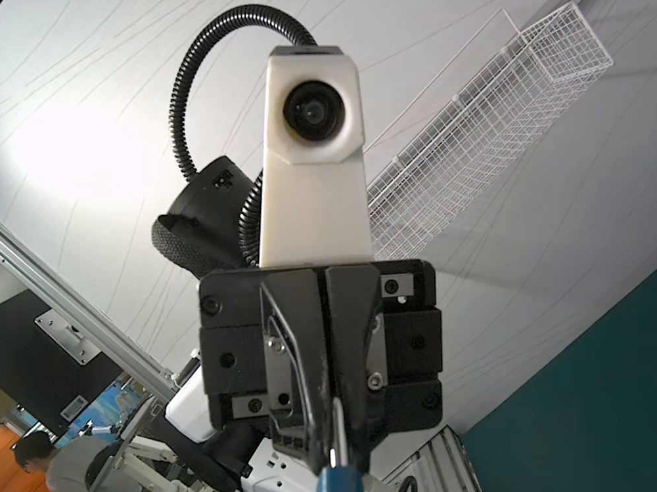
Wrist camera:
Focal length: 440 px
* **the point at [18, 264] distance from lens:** 72.1 cm
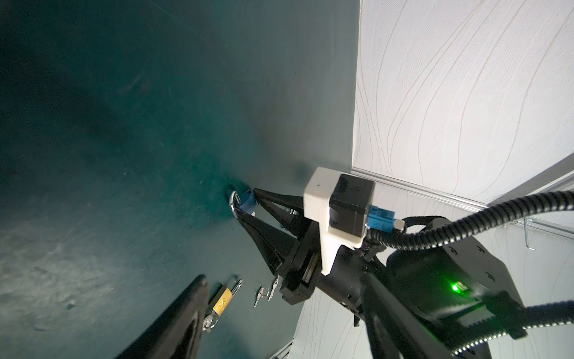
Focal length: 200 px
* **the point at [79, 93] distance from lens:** 9.4 cm
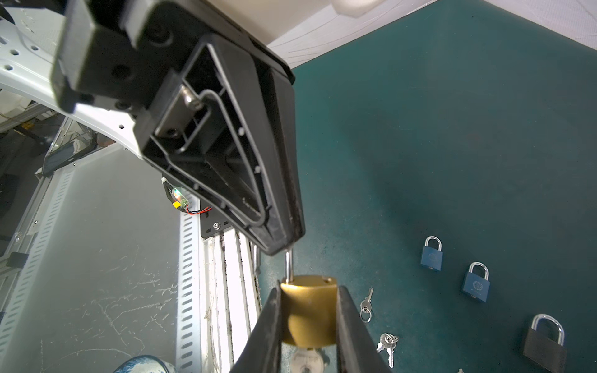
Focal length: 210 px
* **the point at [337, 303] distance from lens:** 8.5 cm
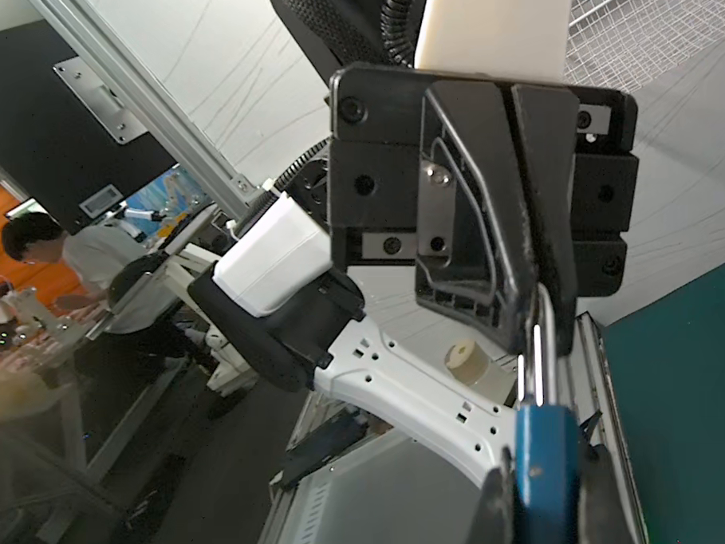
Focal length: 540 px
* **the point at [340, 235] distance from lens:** 19.2 cm
